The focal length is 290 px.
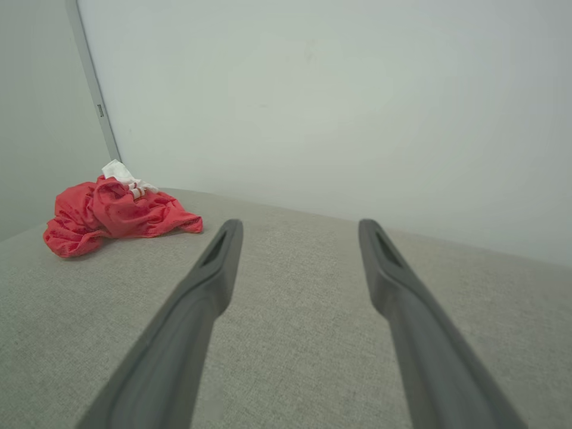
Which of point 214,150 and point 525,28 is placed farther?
point 214,150

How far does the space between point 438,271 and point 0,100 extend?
104.0 centimetres

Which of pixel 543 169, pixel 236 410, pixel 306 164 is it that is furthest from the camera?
pixel 306 164

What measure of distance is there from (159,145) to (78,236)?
55.5cm

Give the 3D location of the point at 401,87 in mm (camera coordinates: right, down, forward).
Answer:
(203, -222, 496)

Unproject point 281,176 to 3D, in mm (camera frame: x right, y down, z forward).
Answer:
(-10, -93, 699)

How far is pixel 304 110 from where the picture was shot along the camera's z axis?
606 mm

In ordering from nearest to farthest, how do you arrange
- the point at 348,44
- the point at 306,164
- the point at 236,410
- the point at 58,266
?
the point at 236,410
the point at 58,266
the point at 348,44
the point at 306,164

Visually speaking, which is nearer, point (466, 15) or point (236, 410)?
point (236, 410)

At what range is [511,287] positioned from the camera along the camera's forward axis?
30.0 cm

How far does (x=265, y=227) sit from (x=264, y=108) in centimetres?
33.2

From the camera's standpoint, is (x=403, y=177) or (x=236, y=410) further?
(x=403, y=177)

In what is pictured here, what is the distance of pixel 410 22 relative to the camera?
454 millimetres

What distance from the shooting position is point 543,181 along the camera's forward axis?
43.9 centimetres

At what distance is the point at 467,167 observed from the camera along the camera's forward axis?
491 mm

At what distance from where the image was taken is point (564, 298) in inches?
11.09

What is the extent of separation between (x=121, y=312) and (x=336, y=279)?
22.5 cm

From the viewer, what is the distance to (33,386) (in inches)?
9.32

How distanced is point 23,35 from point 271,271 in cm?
92.9

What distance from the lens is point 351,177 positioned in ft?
1.997

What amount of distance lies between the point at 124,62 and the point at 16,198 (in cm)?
47.7

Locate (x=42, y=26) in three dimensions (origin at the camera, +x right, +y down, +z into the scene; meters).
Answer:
(-0.649, -0.501, 0.760)

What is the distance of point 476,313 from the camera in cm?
26.7
